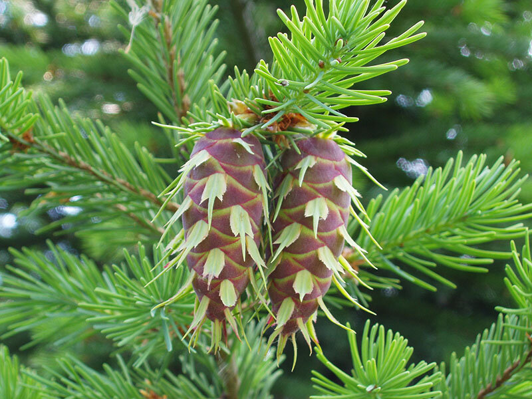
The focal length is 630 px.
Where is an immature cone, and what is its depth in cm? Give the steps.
Pixel: (308, 233)
Opposite edges: (280, 351), (322, 139)
Apparent size = sqrt((322 - 280)^2 + (351 - 139)^2) = 216 px
True size: about 6.3 cm
Distance = focal length * true size / apparent size = 630 * 6.3 / 216 = 18.4 cm
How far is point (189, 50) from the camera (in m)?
0.257
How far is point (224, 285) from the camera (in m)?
0.178
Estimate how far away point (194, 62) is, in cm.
25.9
